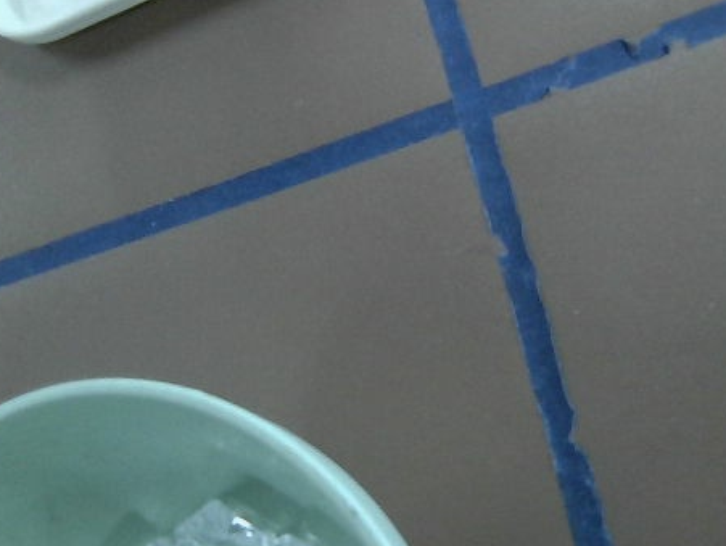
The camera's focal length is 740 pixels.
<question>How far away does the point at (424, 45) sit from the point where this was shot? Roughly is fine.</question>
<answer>Somewhere near 24 centimeters.</answer>
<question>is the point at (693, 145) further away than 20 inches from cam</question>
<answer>no</answer>
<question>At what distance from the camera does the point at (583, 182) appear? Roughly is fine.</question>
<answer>I'd estimate 22 centimeters.</answer>
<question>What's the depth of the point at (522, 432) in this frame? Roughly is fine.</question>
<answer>It's 21 centimeters away.</answer>
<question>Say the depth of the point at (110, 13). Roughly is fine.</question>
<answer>The depth is 27 centimeters.</answer>
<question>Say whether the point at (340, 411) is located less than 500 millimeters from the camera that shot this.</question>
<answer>yes</answer>
